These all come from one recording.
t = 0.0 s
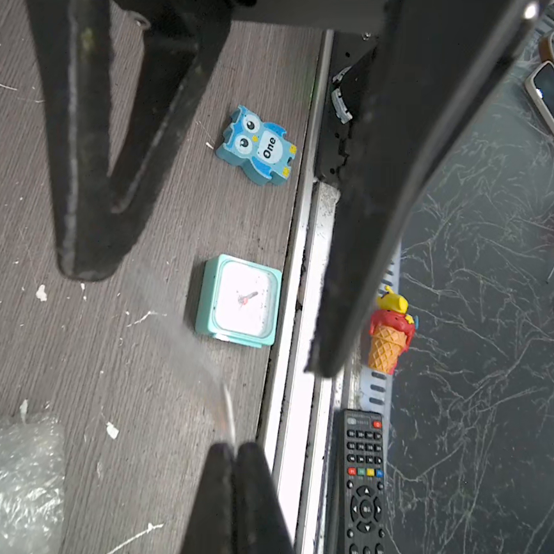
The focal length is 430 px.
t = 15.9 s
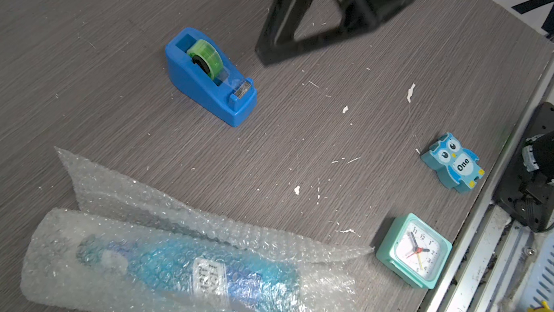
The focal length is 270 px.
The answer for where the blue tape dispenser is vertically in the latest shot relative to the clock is up.
